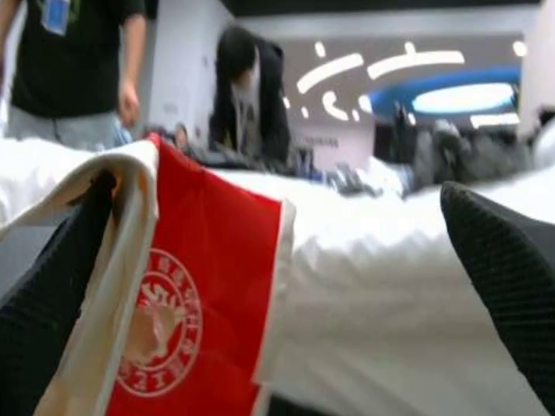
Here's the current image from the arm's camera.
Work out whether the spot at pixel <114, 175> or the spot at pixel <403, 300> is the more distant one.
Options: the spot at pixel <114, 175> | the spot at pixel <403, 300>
the spot at pixel <403, 300>
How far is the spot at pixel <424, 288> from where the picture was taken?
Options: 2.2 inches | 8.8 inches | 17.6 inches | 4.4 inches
17.6 inches
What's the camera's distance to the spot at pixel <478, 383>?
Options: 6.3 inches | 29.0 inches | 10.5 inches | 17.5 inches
17.5 inches
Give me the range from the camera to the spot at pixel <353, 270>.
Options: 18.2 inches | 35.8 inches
18.2 inches
